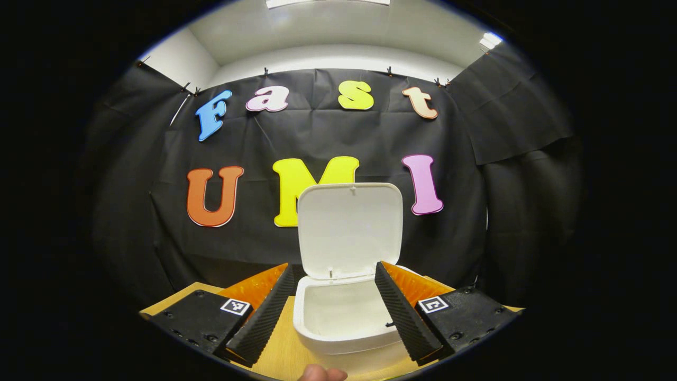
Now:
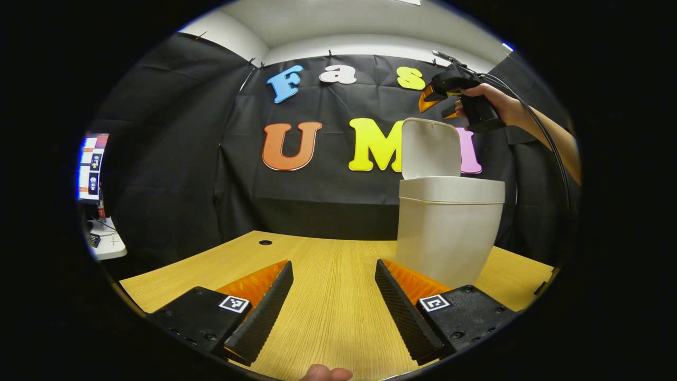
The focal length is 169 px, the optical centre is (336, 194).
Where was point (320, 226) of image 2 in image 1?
hidden
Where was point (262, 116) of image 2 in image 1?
[187, 158]
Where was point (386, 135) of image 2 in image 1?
[317, 179]
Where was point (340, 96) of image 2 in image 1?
[265, 129]
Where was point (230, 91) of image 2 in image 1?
[161, 126]
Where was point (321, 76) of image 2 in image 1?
[249, 103]
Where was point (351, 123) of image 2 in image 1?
[275, 166]
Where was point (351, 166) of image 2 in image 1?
[277, 221]
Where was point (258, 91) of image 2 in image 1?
[186, 125]
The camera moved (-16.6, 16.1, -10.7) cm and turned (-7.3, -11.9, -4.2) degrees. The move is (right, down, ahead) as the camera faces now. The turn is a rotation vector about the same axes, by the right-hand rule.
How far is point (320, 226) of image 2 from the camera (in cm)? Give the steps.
Match in image 1: hidden, so can't triangulate
Depth by eye ≈ 72.2 cm
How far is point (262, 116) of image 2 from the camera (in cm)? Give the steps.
Match in image 1: (187, 158)
Lens distortion: too large to triangulate
Depth by eye ≈ 75.8 cm
